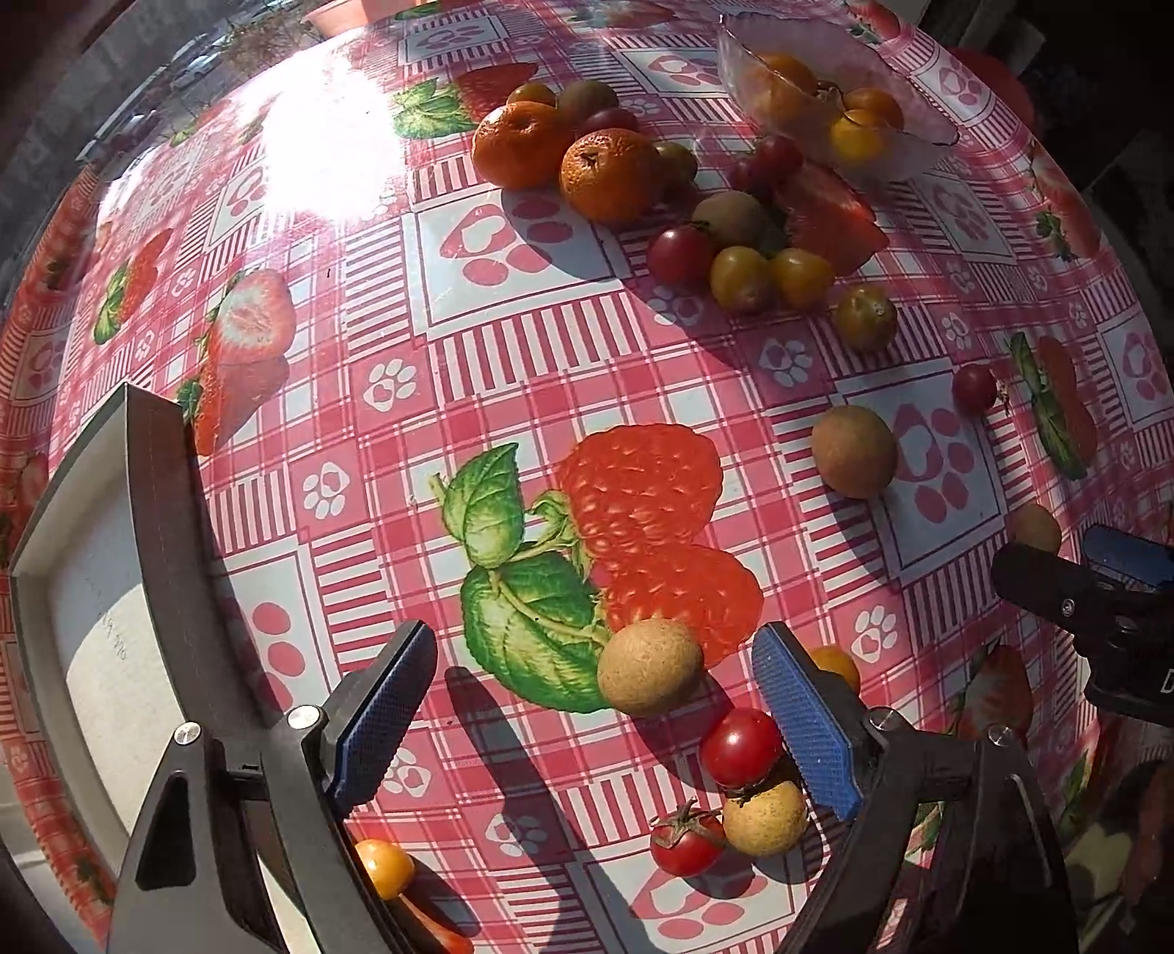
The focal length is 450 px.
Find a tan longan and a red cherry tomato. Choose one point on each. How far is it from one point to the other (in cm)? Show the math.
Tan longan: at (649, 665), depth: about 10.0 cm
Red cherry tomato: at (740, 747), depth: about 9.9 cm
Offset across the image: about 3.5 cm
Depth offset = 10.0 - 9.9 = 0.1 cm
Total distance = sqrt(offset across the image^2 + depth offset^2) = sqrt(3.5^2 + 0.1^2) = 3.5 cm
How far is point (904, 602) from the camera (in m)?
0.12
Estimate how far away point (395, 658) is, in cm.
8.8
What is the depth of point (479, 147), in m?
0.12
